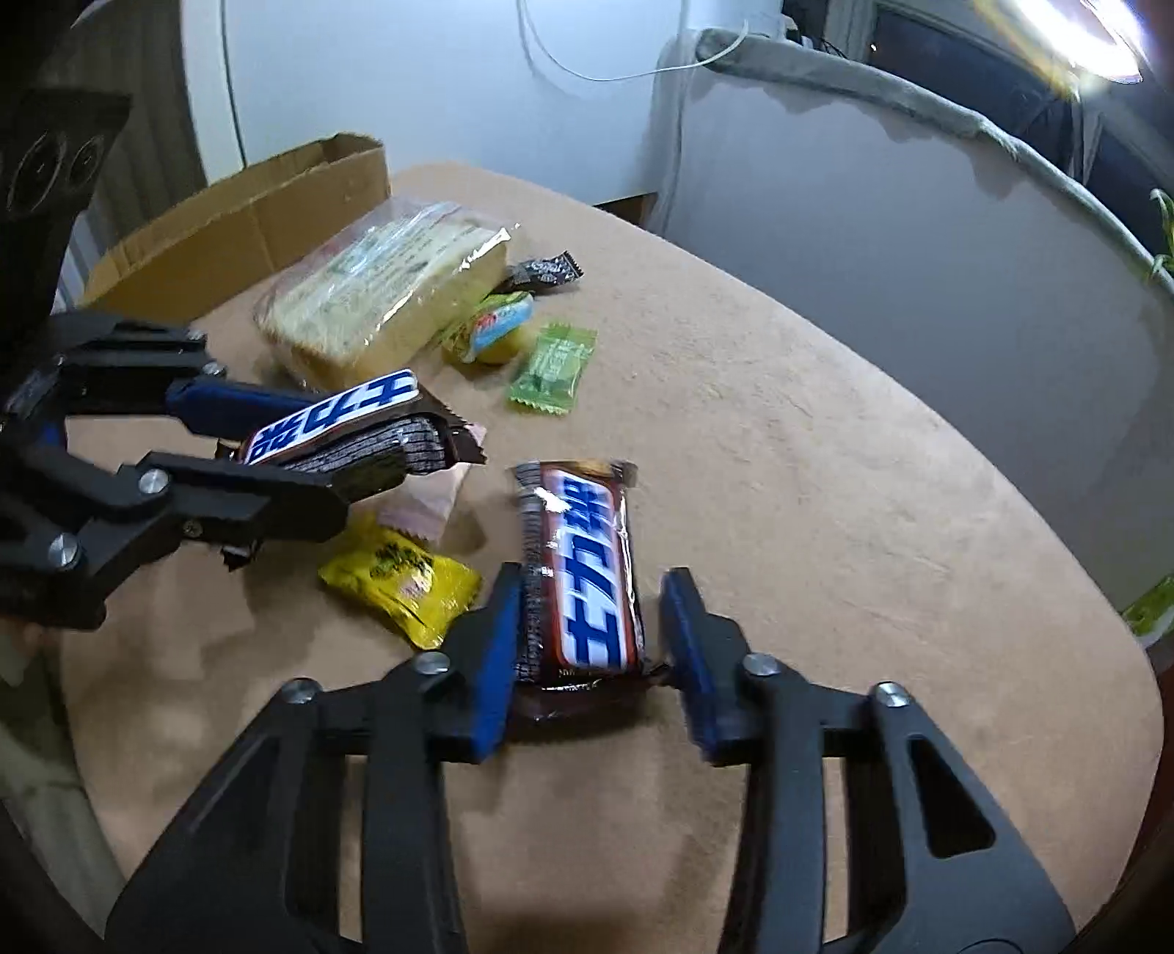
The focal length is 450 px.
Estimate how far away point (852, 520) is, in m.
0.14
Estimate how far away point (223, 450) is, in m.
0.10
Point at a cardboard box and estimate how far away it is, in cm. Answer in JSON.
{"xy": [271, 213], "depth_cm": 20.6}
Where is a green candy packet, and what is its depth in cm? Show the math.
Pixel: (548, 382)
Endpoints: (530, 357), (580, 376)
Size in the image = sqrt((580 - 530)^2 + (376 - 357)^2) = 53 px
Actual size: about 2.2 cm
Depth = focal length * actual size / size in the image = 450 * 2.2 / 53 = 18.7 cm
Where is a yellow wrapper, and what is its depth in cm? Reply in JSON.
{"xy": [422, 588], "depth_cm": 11.6}
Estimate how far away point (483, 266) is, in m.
0.19
